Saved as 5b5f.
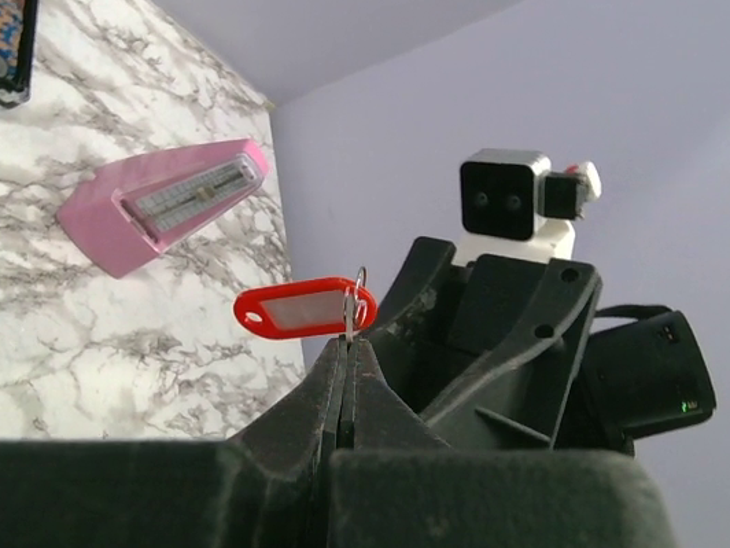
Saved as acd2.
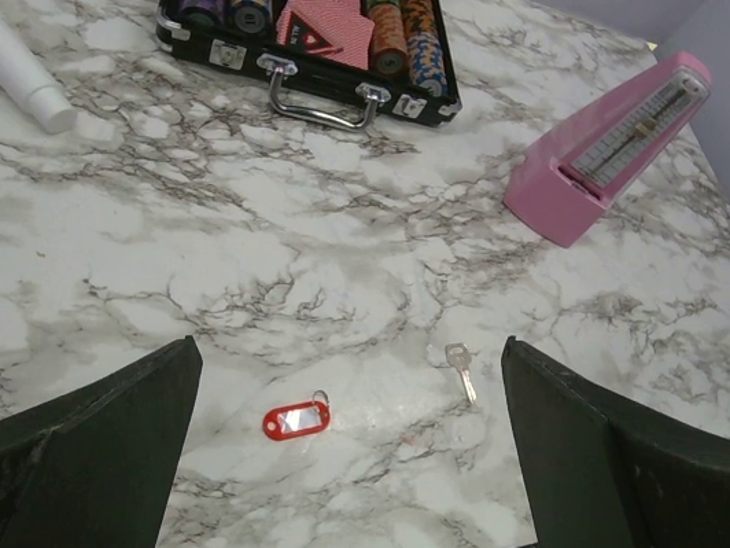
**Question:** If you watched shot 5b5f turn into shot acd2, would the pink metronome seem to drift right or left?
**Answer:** Right

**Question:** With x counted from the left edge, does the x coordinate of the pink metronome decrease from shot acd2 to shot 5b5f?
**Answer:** Yes

